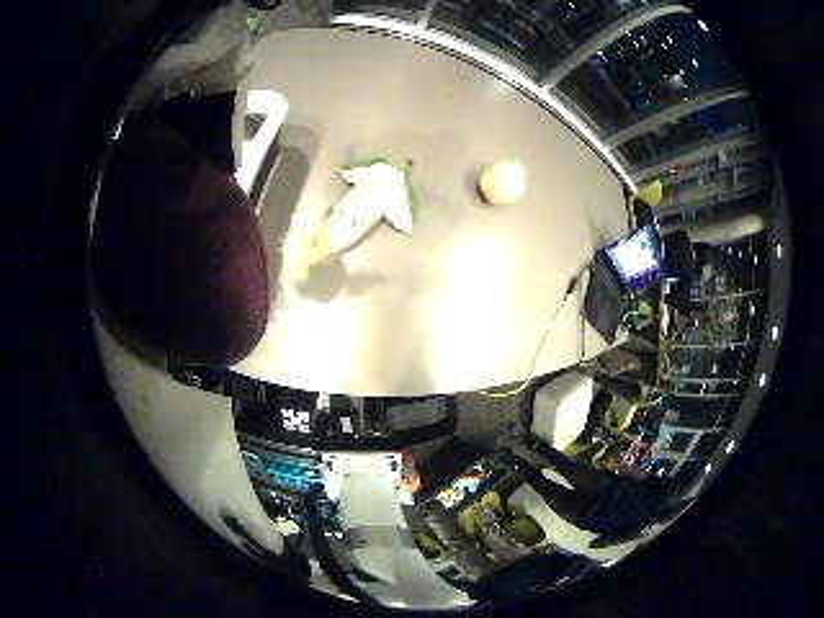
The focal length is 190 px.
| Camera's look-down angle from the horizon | 74 degrees |
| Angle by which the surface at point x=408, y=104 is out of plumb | 90 degrees |
